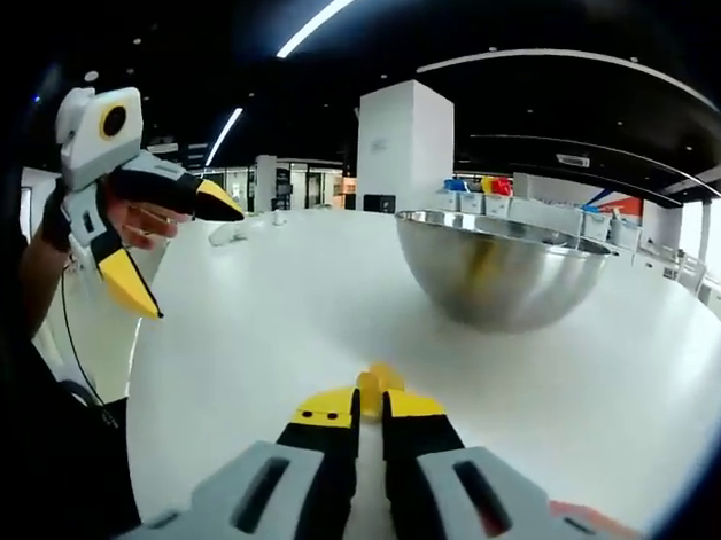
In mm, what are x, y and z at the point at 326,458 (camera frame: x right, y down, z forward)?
(-11, 55, 55)

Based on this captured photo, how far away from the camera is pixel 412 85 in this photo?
242.3 cm

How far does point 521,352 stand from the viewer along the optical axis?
15.8 centimetres

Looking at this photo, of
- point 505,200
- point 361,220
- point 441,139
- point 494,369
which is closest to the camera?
point 494,369

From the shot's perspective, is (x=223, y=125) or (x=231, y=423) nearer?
(x=231, y=423)

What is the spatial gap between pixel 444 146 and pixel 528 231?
3.497 meters

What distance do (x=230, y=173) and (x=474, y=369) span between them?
794.1 cm

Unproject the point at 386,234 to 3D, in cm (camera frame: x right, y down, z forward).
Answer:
(7.5, -10.4, 69.9)

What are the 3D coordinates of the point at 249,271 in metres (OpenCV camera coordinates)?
(-0.170, 0.001, 0.345)

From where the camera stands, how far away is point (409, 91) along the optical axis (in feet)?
8.141

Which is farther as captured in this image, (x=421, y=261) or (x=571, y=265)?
(x=421, y=261)

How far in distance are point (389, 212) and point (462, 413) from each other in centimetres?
295.3

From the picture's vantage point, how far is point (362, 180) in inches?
132.66

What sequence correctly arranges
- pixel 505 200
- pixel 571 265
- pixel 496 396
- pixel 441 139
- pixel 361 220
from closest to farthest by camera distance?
pixel 571 265, pixel 496 396, pixel 361 220, pixel 505 200, pixel 441 139

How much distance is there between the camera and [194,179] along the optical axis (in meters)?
0.162

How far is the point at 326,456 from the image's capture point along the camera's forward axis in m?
0.055

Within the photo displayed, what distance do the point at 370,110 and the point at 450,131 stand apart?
4.111 feet

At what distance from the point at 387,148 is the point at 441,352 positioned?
326.1 centimetres

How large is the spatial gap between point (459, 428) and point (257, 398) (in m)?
0.115

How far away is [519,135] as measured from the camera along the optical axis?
3.643 m

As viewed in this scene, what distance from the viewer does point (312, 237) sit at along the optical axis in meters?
0.614

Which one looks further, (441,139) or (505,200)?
(441,139)

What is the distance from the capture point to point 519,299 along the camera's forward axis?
115 mm
